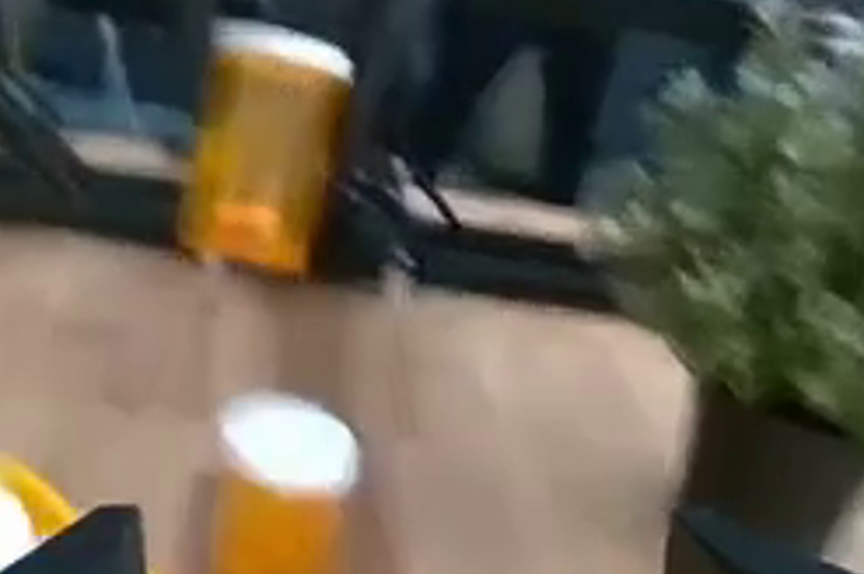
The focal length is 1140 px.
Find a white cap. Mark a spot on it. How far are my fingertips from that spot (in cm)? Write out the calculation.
Where the fingertips would meet: at (427, 551), depth: about 10.9 cm
White cap: at (288, 446), depth: about 37.2 cm
Forward = object depth - fingertip depth = 37.2 - 10.9 = 26.3 cm
Right of the fingertips: about -2.0 cm
Down from the fingertips: about 1.1 cm
Straight-line distance = sqrt(forward^2 + right^2 + down^2) = sqrt(26.3^2 + (-2.0)^2 + 1.1^2) = 26.4 cm
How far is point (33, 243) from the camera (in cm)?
64.0
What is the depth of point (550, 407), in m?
0.566
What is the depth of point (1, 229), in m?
0.647
